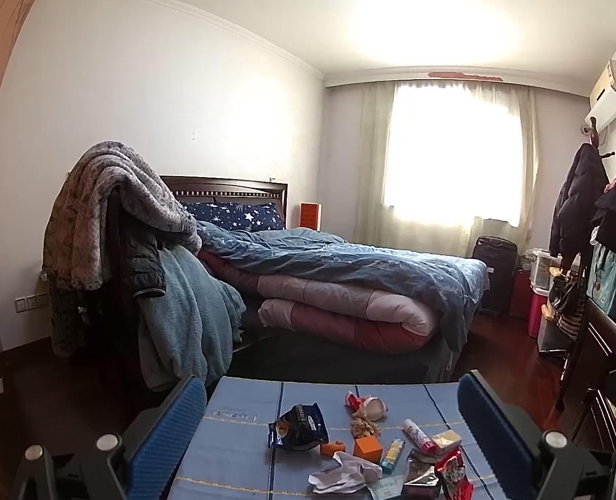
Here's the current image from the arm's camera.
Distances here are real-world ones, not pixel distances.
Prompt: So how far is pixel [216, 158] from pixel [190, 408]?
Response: Approx. 2.744m

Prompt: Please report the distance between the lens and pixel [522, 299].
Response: Approx. 2.419m

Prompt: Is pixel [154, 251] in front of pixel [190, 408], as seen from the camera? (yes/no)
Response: No

